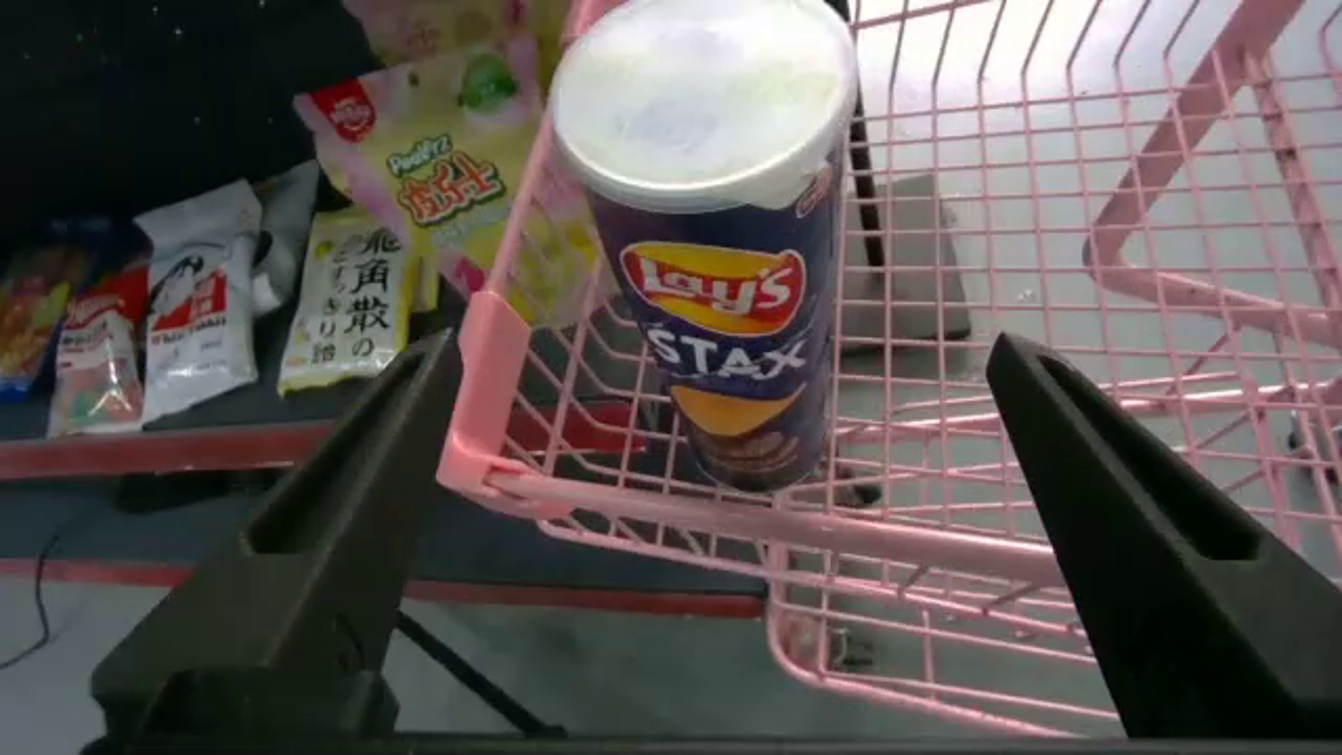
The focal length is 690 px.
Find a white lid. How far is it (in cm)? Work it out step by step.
Location: (705, 84)
Opposite edges: (552, 105), (852, 105)
Size in pixels = 852 - 552 = 300 px
Physical size: about 6.5 cm
Depth = focal length * physical size / size in pixels = 690 * 6.5 / 300 = 14.9 cm
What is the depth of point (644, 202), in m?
0.143
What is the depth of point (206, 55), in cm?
60.0
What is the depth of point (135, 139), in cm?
70.2
